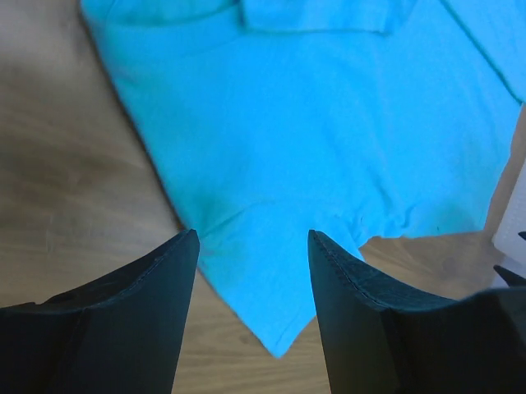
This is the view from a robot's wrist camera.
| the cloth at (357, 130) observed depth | 28.6 centimetres |
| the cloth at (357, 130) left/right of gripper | right |
